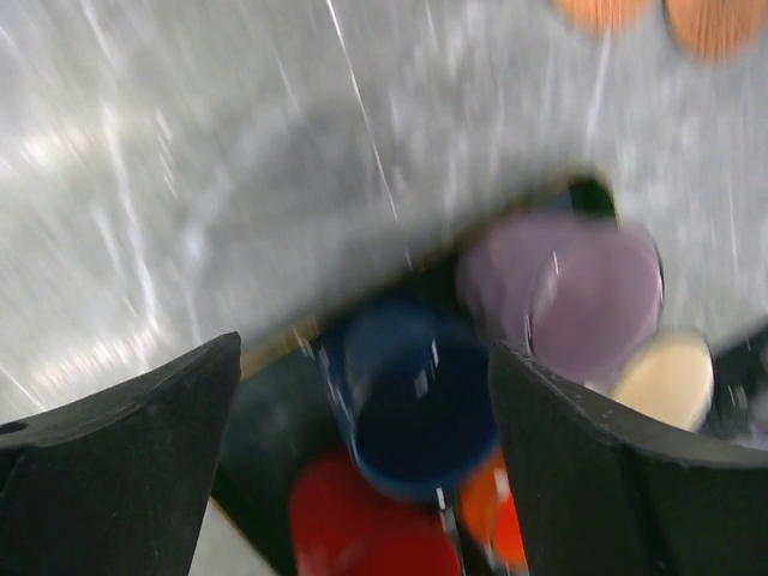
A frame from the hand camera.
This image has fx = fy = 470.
> How far should I advance the hand so its fingertips are level with the wooden coaster at (713, 29) (inches)?
about 10.6 in
> Which direction and how far sideways to align the fingertips with the wooden coaster at (713, 29) (inches)?
right: 9.2 in
